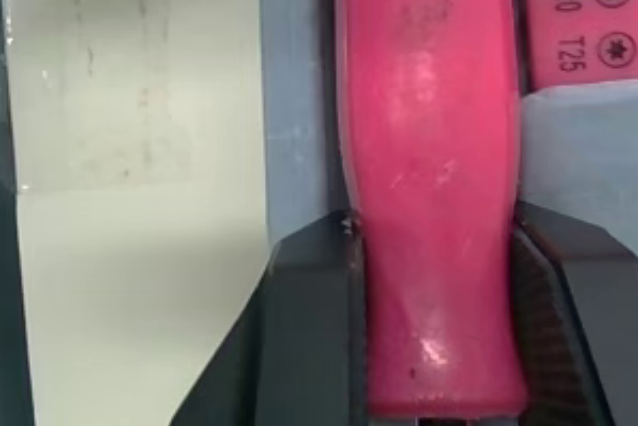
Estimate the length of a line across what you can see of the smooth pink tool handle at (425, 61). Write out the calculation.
Physical size ≈ 2.1 cm
Edges: (340, 64), (515, 58)
Apparent size = sqrt((515 - 340)^2 + (64 - 58)^2) = 175 px
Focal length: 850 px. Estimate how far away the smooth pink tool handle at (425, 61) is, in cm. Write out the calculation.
Depth = focal length * physical size / apparent size = 850 * 2.1 / 175 = 10.2 cm
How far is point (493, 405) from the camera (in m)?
0.088
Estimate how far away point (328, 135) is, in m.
0.111
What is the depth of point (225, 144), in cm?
13.0
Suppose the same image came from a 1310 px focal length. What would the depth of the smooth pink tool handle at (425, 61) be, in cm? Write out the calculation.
Depth = focal length * physical size / apparent size = 1310 * 2.1 / 175 = 15.7 cm
